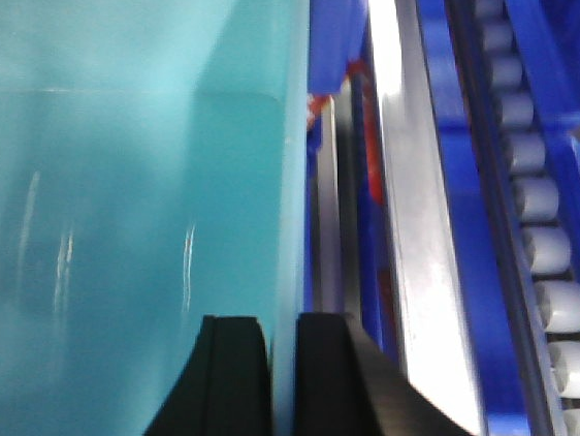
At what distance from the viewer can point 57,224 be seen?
8.50 inches

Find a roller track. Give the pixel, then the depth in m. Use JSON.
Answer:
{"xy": [547, 250], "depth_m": 0.320}

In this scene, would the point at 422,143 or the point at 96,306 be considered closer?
the point at 96,306

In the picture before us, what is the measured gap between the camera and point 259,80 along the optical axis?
9.73 inches

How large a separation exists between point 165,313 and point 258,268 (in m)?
0.045

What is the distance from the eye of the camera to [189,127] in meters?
0.231

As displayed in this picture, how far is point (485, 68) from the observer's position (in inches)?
16.71

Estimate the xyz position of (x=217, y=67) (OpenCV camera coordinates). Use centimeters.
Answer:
(-3.3, -6.9, 23.3)

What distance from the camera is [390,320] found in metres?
0.282

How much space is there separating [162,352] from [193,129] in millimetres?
101

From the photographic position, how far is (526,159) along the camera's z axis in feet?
1.150

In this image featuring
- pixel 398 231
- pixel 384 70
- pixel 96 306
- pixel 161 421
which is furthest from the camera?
pixel 384 70

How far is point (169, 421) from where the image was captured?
78 mm

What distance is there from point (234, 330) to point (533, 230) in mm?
277

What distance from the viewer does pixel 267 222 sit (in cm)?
24.1

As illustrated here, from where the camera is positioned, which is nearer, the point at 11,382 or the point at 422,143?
the point at 11,382

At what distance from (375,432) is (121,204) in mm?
168

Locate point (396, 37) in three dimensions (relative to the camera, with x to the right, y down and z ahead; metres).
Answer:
(0.077, -0.130, 0.371)
